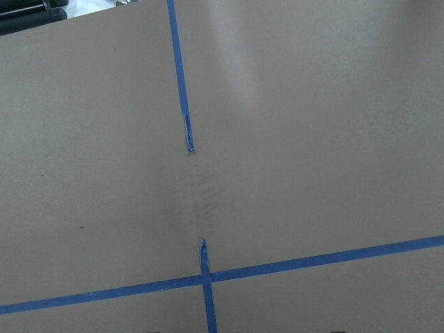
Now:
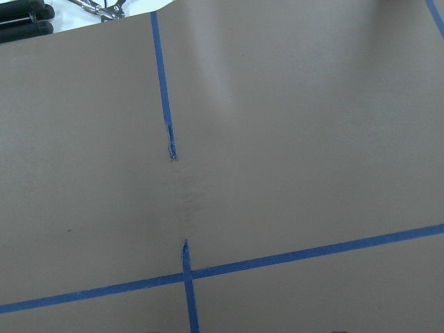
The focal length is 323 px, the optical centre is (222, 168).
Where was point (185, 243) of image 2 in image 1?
[203, 243]
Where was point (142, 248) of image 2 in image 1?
[158, 247]
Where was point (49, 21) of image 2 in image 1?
[63, 8]
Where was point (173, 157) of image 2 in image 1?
[190, 149]
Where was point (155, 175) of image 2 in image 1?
[172, 170]
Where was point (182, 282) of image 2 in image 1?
[200, 285]
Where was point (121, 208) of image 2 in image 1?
[136, 204]
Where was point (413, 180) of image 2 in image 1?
out of view
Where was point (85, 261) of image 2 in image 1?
[98, 260]
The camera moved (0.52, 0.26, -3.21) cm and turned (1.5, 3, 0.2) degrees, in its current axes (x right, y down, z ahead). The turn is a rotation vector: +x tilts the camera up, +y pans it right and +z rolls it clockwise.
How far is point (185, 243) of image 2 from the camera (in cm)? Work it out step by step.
In image 1: (203, 243)
Lens distortion: small
With the camera's turn undone = (203, 243) rotated by (-1.5, -3, -0.2) degrees = (186, 252)
Disparity in y = 252 - 243 = 9 px, too small to triangulate
Depth by eye: about 39.1 cm
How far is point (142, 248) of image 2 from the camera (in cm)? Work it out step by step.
In image 1: (158, 247)
Lens distortion: small
With the camera's turn undone = (158, 247) rotated by (-1.5, -3, -0.2) degrees = (140, 257)
Disparity in y = 257 - 248 = 9 px, too small to triangulate
Depth by eye: about 39.5 cm
